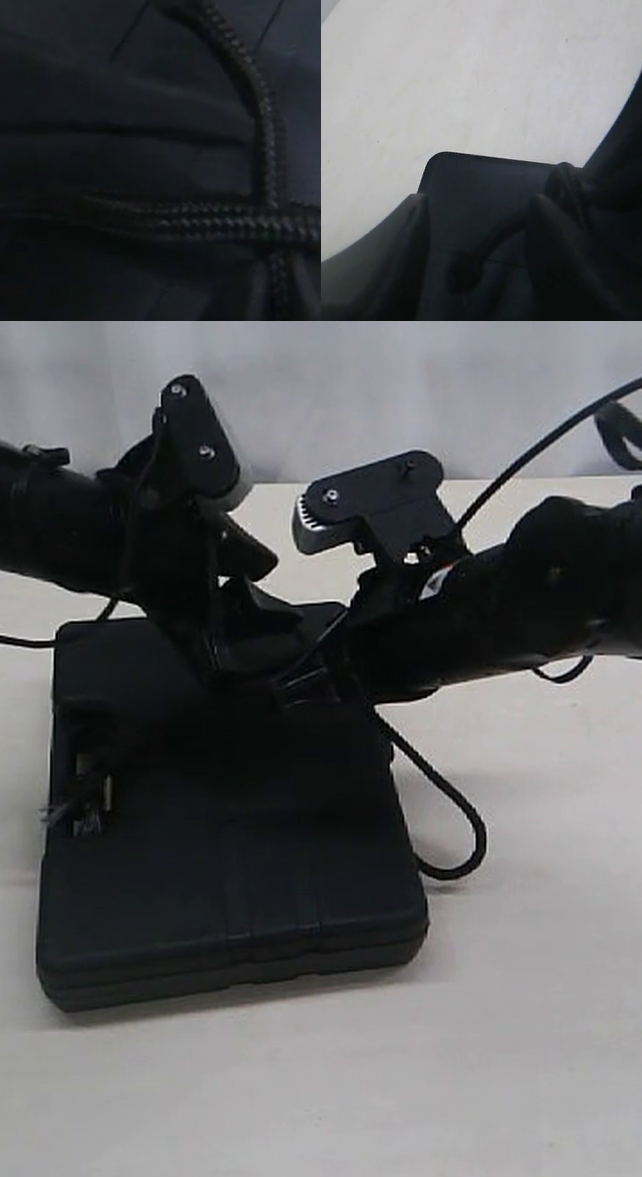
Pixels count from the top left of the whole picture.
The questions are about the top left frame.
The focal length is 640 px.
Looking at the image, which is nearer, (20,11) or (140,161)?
(140,161)

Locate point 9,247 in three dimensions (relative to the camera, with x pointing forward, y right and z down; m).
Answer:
(0.181, -0.040, 0.023)

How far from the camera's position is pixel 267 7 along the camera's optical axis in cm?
19.2

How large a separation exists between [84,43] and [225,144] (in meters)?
0.057

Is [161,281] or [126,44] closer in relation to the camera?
[161,281]

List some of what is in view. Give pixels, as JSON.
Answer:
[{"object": "black cord", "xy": [260, 115]}]

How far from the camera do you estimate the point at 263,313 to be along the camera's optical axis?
3.76 inches

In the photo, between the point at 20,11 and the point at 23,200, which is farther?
the point at 20,11

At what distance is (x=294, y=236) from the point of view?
11.8 centimetres

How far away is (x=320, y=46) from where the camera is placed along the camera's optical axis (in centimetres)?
18.4

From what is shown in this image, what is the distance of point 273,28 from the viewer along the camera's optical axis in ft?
0.621

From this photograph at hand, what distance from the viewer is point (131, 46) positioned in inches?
7.73

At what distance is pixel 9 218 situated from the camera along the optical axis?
18.0 cm

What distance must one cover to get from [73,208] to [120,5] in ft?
0.223

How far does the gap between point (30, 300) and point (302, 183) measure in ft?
0.253

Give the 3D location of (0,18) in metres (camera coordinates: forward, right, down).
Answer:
(0.208, -0.048, -0.044)

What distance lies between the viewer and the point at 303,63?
0.601 ft

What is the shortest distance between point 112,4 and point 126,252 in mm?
78
